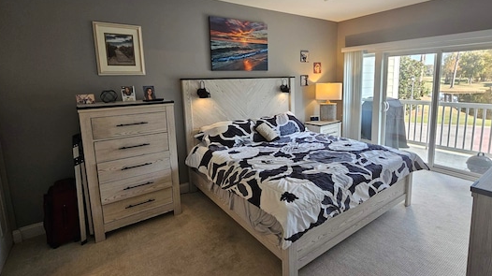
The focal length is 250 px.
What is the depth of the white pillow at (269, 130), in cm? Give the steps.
Edge pixels: (260, 123), (277, 138)
Actual size: about 30.0 cm
Size in pixels = sqrt((277 - 260)^2 + (138 - 123)^2) = 23 px
Distance from the camera = focal length * actual size / size in pixels = 250 * 30.0 / 23 = 326.1 cm
